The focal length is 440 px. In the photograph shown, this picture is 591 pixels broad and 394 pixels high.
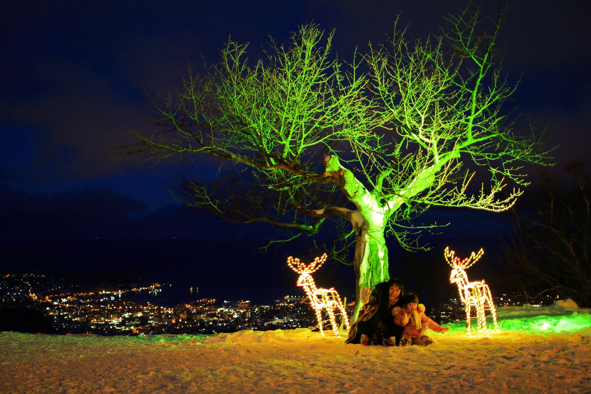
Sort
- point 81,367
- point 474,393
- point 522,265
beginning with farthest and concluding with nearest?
point 522,265 → point 81,367 → point 474,393

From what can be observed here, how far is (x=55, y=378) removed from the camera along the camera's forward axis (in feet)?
15.2

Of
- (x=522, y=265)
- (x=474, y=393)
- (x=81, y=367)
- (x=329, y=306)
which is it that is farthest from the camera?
(x=522, y=265)

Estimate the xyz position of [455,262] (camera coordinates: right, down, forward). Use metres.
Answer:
(2.72, 1.11, 7.50)

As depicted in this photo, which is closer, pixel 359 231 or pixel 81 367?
pixel 81 367

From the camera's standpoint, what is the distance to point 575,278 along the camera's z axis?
12852 millimetres

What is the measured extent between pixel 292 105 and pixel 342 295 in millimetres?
21165

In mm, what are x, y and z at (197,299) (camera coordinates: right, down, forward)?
(-7027, 7347, 31516)

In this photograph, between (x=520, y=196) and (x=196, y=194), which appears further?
(x=520, y=196)

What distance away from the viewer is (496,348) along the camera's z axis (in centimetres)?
530

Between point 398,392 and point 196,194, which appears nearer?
point 398,392

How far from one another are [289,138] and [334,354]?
394 cm

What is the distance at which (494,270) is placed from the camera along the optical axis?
18688 millimetres

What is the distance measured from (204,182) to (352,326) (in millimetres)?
4529

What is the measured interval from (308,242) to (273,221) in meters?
2.56

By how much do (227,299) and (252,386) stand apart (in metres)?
28.5

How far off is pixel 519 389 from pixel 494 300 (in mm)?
15102

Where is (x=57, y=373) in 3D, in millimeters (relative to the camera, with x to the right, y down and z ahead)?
(-2629, 1957, 4875)

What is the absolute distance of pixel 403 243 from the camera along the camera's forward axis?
8.56 m

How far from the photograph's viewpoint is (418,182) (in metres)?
8.32

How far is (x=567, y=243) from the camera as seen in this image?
40.3 feet

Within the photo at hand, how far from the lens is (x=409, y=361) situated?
4844 mm

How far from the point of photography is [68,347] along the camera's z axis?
743 cm
